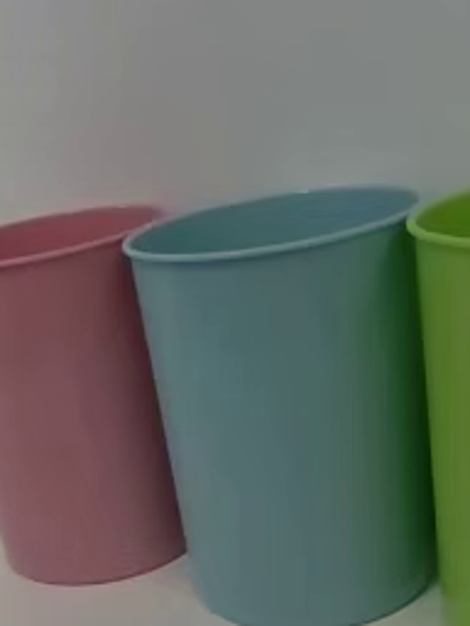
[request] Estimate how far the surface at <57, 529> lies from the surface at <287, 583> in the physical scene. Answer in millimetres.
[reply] about 163 millimetres
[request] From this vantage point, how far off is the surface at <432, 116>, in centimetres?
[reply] about 58.8 centimetres
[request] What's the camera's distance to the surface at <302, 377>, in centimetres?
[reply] about 49.5 centimetres
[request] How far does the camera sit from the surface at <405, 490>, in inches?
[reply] about 21.0 inches
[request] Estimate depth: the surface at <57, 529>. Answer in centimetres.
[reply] about 60.5 centimetres
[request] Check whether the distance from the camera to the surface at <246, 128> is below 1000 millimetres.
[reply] yes
